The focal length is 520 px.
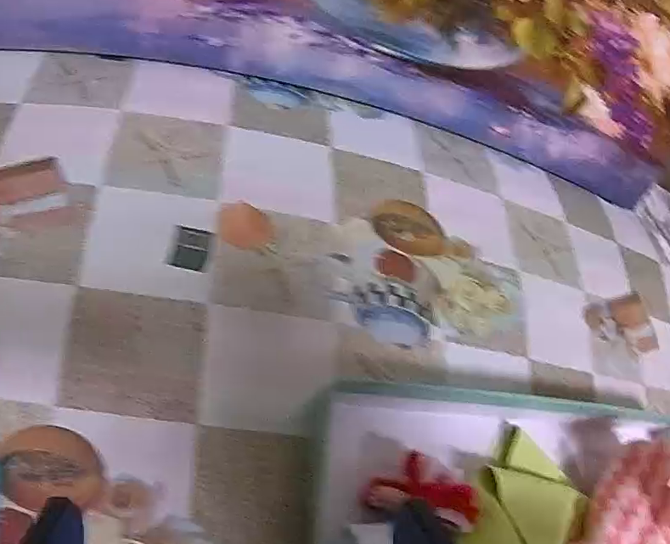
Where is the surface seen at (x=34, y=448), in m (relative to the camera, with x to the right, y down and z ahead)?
(-0.129, 0.074, 0.188)

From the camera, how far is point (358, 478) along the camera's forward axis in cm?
23.3

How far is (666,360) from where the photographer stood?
38.2 centimetres

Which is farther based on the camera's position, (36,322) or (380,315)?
(380,315)

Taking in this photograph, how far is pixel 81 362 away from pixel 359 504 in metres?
0.146

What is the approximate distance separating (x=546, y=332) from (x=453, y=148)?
14.9 centimetres

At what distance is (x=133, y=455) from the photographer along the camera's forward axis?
0.204m

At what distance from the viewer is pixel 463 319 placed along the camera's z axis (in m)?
0.306

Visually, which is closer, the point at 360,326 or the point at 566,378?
the point at 360,326

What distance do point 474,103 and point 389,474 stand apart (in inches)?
10.85

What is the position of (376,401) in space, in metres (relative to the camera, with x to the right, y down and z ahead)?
(0.021, 0.062, 0.246)

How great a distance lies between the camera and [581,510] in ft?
0.832

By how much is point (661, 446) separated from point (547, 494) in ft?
0.303

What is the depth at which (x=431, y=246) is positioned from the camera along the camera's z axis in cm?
32.3

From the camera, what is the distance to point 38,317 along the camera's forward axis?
0.216 m

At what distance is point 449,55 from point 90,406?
0.321m

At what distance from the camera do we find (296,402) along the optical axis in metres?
0.244

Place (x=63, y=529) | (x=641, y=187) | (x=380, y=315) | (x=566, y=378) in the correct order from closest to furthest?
(x=63, y=529), (x=380, y=315), (x=566, y=378), (x=641, y=187)

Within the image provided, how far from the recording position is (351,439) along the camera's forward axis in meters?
0.241

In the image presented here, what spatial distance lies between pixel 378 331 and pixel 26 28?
0.303 metres

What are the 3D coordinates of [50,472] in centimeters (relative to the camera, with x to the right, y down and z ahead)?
(-12.1, 8.4, 18.6)

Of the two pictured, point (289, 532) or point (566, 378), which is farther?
point (566, 378)

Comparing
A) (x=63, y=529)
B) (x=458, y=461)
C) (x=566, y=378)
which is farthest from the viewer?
(x=566, y=378)
